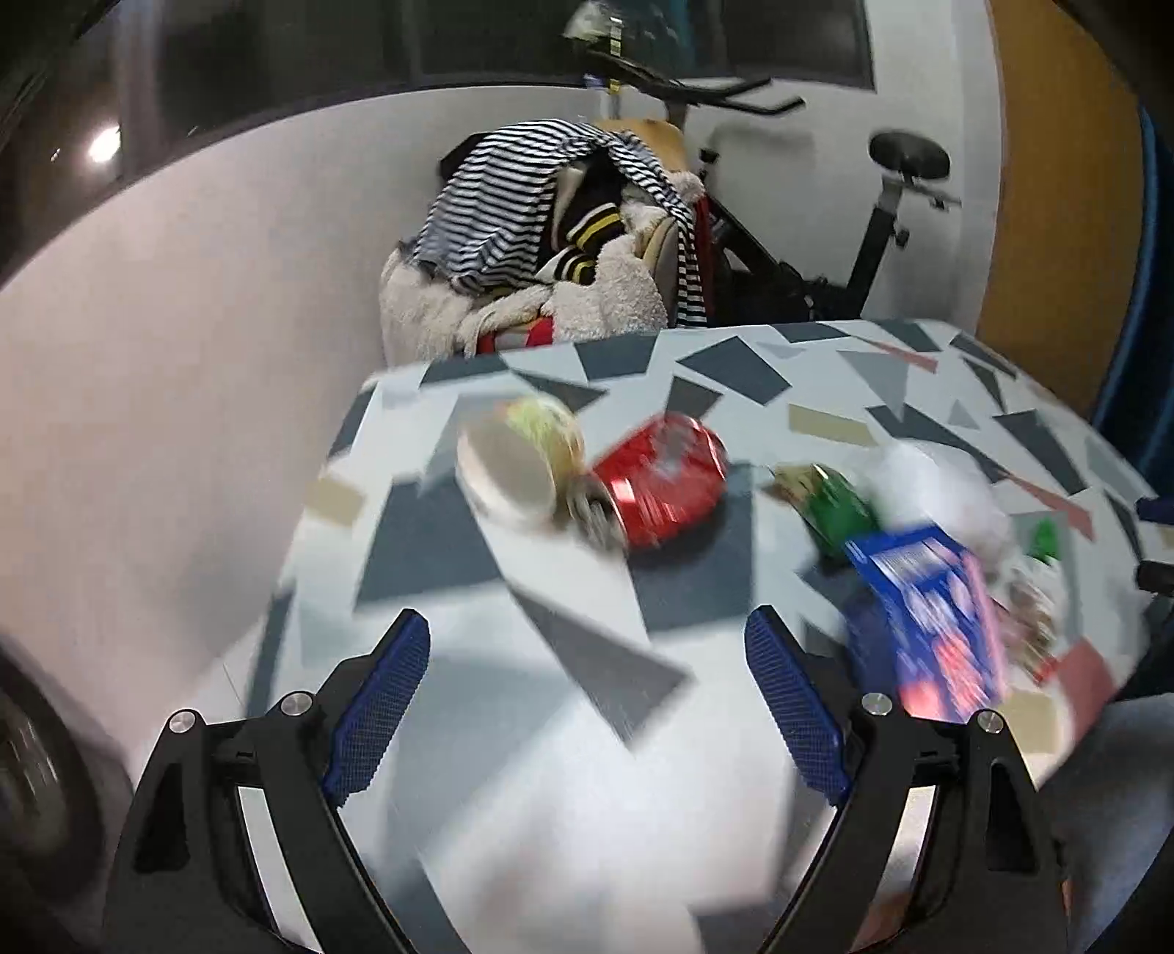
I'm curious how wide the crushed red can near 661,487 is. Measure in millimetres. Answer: Approximately 110 millimetres.
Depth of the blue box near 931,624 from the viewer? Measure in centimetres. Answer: Depth: 15.9 centimetres.
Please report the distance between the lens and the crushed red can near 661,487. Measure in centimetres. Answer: Depth: 27.5 centimetres.
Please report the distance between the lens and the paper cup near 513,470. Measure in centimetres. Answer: I'd estimate 30.3 centimetres.
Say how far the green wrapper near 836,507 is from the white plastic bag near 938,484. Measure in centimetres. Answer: Straight line: 7.4 centimetres.
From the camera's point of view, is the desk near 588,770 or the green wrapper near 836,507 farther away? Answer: It would be the green wrapper.
